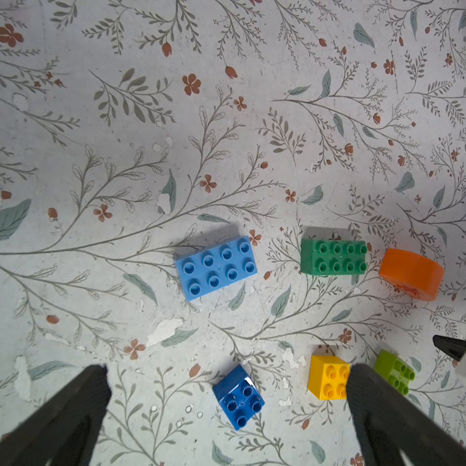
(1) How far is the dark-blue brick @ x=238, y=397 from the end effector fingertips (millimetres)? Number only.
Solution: 151
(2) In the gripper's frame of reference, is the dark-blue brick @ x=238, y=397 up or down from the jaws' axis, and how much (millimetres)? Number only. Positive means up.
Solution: -130
